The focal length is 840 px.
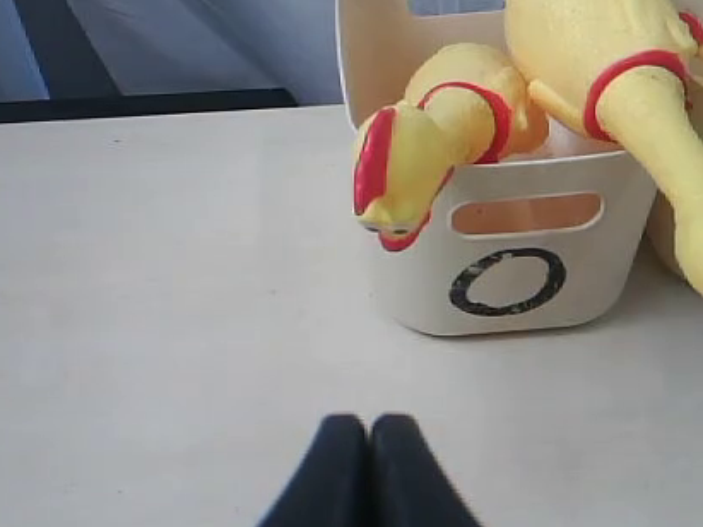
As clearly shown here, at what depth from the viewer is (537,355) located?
0.50 meters

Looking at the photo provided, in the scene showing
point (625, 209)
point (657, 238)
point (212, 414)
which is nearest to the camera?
point (625, 209)

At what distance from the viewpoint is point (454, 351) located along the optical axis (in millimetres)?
509

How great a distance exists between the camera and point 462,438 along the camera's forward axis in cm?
46.7

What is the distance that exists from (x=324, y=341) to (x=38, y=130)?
337 mm

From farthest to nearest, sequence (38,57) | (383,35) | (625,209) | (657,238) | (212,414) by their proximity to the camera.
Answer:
(38,57) → (383,35) → (657,238) → (212,414) → (625,209)

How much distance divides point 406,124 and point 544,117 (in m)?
0.17

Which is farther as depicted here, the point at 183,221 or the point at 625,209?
the point at 183,221

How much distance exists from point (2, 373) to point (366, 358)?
221 millimetres

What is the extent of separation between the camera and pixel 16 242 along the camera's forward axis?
23.72 inches

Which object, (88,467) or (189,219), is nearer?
(88,467)

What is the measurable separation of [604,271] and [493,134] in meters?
0.11

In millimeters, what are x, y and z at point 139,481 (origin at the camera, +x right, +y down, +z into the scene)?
(-114, 118, 460)

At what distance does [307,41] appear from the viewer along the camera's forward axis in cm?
86.2

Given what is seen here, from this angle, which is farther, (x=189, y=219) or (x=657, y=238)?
(x=189, y=219)

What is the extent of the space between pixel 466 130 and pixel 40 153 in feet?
1.32

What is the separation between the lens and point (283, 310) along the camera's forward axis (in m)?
0.54

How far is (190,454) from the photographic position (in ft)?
1.54

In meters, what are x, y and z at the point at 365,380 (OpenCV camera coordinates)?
(0.008, 0.069, 0.497)

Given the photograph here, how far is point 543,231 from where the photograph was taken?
44.1 centimetres

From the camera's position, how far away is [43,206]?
62.8cm

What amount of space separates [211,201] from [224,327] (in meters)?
0.12

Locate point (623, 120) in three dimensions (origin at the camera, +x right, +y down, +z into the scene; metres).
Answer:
(0.125, -0.066, 0.386)
